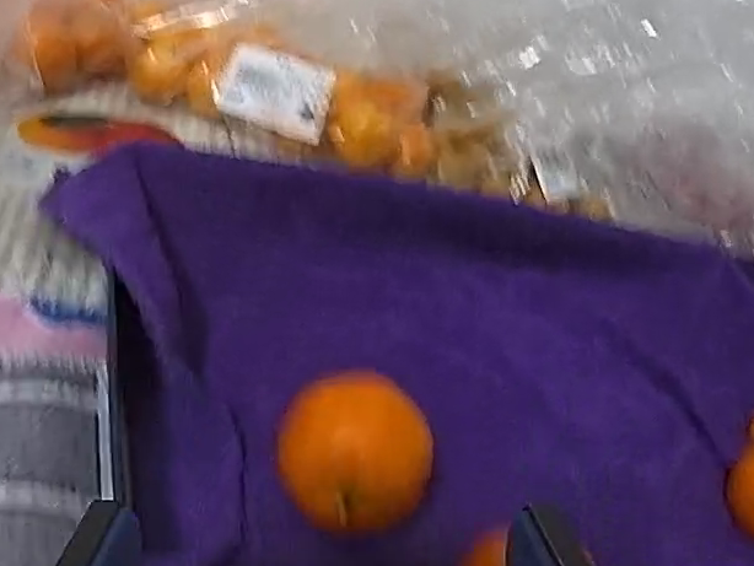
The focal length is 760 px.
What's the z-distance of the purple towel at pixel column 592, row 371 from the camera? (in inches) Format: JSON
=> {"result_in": 12.2}
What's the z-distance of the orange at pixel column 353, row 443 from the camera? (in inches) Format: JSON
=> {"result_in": 7.6}
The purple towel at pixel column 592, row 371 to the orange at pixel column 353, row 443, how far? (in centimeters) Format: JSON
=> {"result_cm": 16.0}
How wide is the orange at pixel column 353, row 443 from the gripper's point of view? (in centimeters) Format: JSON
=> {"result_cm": 4.2}
